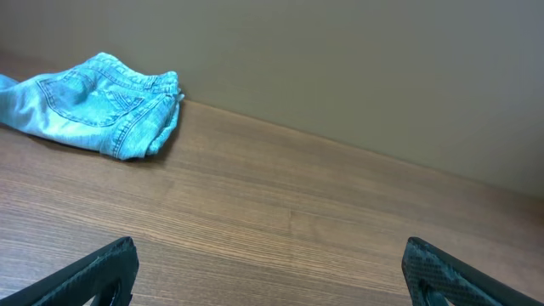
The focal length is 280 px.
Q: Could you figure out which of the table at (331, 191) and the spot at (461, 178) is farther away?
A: the spot at (461, 178)
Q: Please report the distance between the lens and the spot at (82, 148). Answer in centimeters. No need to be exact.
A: 37 centimeters
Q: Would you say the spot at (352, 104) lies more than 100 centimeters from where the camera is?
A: no
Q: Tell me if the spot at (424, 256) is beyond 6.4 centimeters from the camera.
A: yes
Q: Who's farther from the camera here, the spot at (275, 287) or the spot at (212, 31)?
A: the spot at (212, 31)
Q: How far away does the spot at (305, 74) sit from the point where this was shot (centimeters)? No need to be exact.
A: 56 centimeters
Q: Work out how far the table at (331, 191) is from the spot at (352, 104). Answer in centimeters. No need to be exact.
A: 23 centimeters
